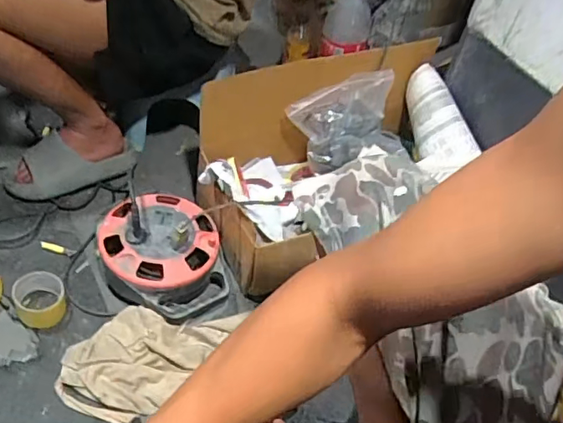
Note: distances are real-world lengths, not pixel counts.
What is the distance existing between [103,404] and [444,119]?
0.75 metres

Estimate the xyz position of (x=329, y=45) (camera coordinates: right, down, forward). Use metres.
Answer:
(0.085, -0.327, 1.153)

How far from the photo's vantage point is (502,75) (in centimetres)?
93.4

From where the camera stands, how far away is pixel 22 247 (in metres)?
0.92

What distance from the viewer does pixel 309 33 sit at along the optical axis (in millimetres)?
1243

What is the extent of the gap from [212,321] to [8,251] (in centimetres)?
40.8

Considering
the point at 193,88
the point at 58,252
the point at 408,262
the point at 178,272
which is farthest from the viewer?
the point at 193,88

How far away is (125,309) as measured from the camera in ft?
2.79

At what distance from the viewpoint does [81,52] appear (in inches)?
34.89

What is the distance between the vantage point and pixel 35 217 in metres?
0.98

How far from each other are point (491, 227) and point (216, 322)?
61.7 centimetres

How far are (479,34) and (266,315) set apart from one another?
740mm

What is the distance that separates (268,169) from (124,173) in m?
0.29

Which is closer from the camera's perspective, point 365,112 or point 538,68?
point 538,68

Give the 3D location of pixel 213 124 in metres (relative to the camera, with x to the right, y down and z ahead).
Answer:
(-0.124, -0.151, 0.955)

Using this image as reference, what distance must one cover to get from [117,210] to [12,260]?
0.727 feet

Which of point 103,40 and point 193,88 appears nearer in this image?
point 103,40

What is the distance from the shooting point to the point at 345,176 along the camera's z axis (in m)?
0.54

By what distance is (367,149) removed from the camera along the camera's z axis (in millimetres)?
986

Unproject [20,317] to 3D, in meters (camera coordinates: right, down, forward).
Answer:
(-0.434, 0.174, 0.805)

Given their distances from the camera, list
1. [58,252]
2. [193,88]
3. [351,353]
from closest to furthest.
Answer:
[351,353] → [58,252] → [193,88]

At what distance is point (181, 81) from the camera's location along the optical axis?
1.00 metres

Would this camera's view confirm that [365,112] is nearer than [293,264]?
No
